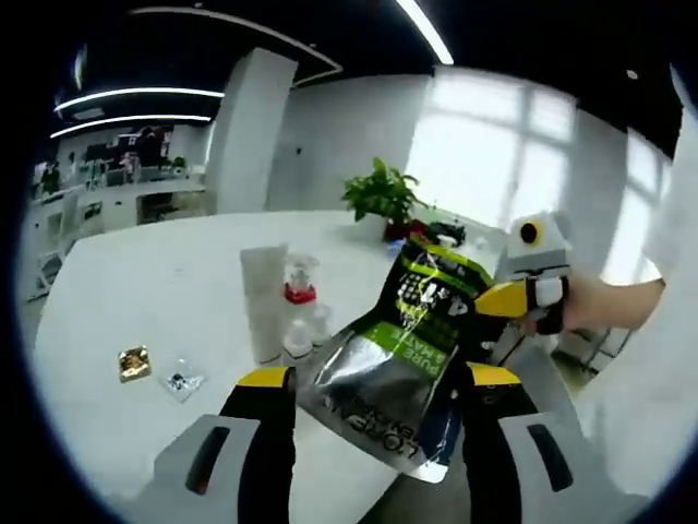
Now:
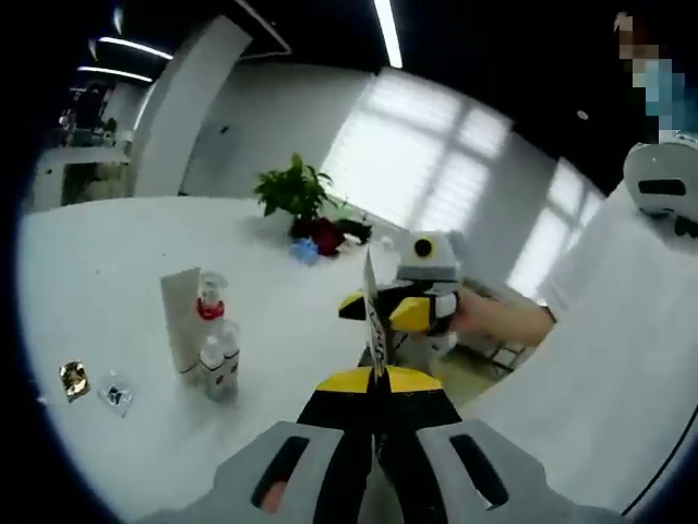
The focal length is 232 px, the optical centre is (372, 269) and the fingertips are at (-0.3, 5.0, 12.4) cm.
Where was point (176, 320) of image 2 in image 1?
[257, 298]
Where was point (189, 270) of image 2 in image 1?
[274, 247]
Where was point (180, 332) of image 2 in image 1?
[262, 317]
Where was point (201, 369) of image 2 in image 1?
[284, 359]
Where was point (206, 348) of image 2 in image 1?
[291, 333]
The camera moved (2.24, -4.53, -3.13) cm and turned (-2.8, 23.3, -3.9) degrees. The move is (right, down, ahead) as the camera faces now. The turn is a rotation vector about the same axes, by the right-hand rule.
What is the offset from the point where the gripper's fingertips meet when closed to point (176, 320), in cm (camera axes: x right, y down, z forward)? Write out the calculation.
Match in image 1: (257, 298)
Lens distortion: too large to triangulate
Estimated depth: about 19.0 cm
Right of the camera: about -22.6 cm
Down from the camera: about 5.9 cm
Offset = (right, down, depth) - fingertips = (-22.6, 5.9, 19.0) - (-0.3, 5.0, 12.4) = (-22.3, 0.9, 6.6) cm
Would closing now pinch that exact spot? no
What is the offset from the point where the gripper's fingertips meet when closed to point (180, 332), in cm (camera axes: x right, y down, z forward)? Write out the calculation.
Match in image 1: (262, 317)
Lens distortion: too large to triangulate
Estimated depth: about 20.0 cm
Right of the camera: about -23.2 cm
Down from the camera: about 7.6 cm
Offset = (right, down, depth) - fingertips = (-23.2, 7.6, 20.0) - (-0.3, 5.0, 12.4) = (-22.9, 2.6, 7.6) cm
Would closing now pinch that exact spot? no
